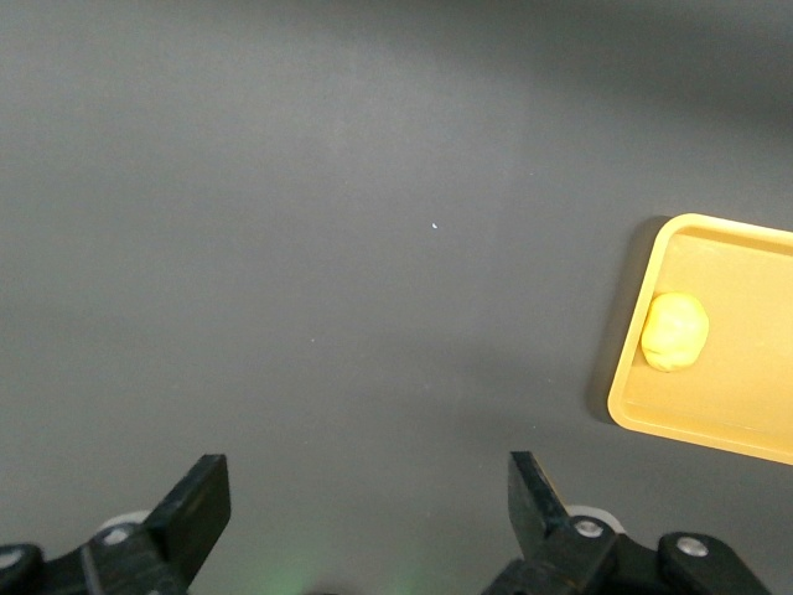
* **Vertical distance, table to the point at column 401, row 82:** 0.000 m
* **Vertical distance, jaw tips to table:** 0.445 m
